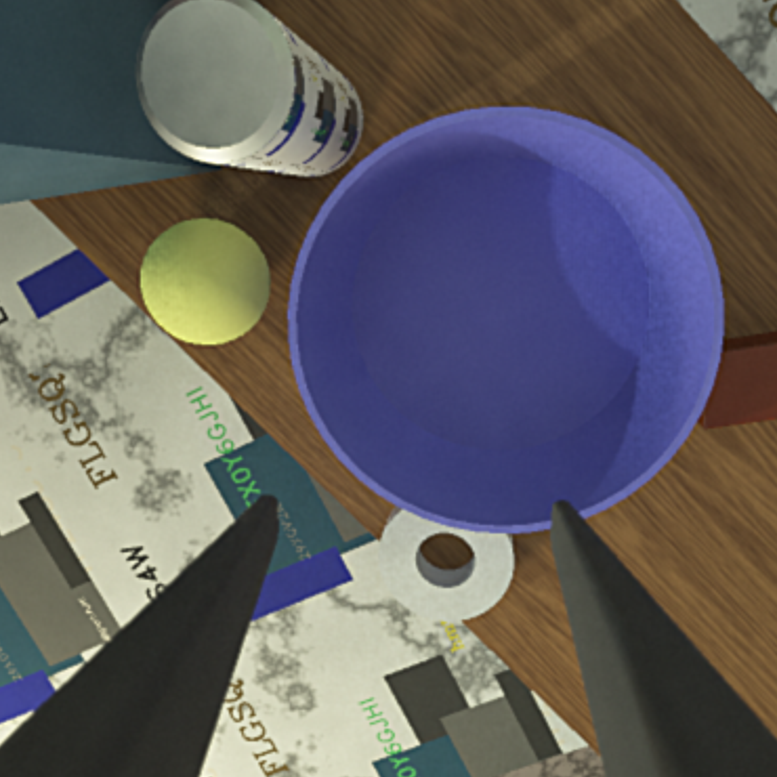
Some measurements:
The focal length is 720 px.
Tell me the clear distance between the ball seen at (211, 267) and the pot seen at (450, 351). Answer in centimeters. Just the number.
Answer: 2.4
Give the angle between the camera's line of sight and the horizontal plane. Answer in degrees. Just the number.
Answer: 73
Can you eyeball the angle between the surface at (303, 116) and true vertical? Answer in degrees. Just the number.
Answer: 0
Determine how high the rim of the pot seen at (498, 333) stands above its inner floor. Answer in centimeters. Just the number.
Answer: 6.9
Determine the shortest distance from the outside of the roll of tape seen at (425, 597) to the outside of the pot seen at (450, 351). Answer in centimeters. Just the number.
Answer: 1.3
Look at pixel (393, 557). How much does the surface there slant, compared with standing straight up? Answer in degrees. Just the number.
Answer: 90
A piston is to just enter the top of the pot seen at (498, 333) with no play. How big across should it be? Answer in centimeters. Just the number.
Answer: 17.2
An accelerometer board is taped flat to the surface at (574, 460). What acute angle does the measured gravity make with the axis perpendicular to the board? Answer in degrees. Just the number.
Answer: 77
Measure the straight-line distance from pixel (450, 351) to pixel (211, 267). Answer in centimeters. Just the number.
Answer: 12.6
